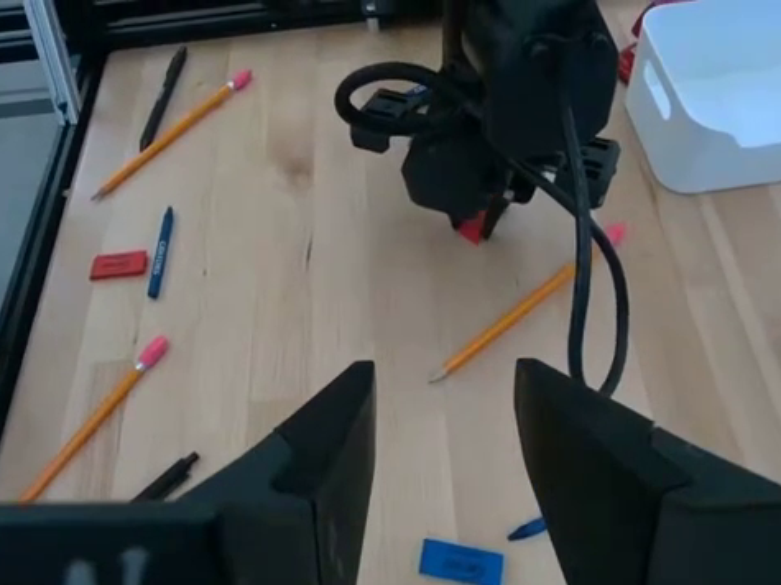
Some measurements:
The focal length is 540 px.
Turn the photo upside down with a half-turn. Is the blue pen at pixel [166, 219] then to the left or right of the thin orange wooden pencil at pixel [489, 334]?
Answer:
right
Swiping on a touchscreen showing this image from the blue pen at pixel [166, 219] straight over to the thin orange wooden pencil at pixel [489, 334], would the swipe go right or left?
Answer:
right
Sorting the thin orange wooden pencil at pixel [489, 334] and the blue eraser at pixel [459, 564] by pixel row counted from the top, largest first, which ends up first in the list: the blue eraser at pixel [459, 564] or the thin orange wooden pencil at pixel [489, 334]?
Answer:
the blue eraser
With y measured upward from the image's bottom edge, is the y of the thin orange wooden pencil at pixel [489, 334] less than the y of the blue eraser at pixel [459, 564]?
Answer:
no
